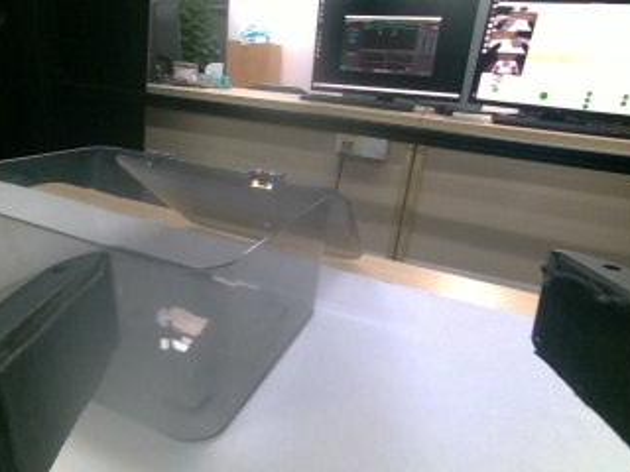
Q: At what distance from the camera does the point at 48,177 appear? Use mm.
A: approximately 334 mm
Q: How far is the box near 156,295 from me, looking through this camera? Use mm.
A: approximately 195 mm
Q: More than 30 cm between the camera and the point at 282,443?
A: no
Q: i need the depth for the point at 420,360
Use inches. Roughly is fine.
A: approximately 12 in
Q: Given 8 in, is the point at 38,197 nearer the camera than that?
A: no
